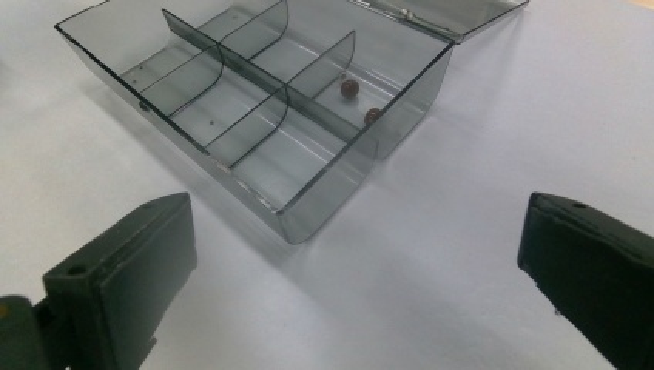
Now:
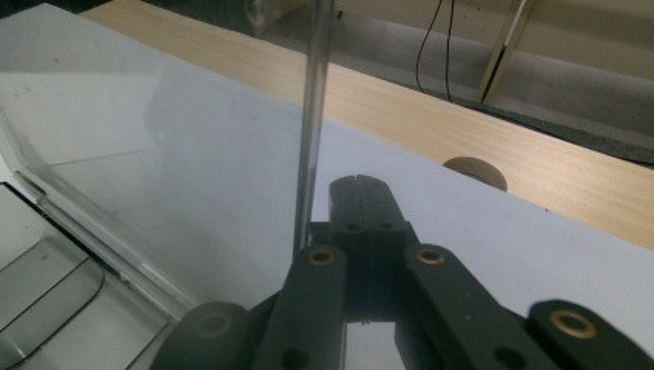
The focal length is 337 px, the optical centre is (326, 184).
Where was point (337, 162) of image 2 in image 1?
out of view
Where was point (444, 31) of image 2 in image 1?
out of view
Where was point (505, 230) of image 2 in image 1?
[613, 21]
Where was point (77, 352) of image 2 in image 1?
[275, 65]
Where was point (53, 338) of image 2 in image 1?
[256, 57]
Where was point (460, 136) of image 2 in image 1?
out of view
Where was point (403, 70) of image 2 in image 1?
out of view
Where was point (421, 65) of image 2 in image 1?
out of view
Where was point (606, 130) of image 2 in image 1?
out of view
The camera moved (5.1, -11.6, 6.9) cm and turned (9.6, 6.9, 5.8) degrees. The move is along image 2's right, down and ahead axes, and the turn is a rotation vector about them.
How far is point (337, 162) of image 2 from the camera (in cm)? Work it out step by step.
Same point in image 1: out of view, so can't triangulate
Depth by eye: about 24.0 cm
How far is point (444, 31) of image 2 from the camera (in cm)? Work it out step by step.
Same point in image 1: out of view, so can't triangulate
Depth by eye: about 120.0 cm
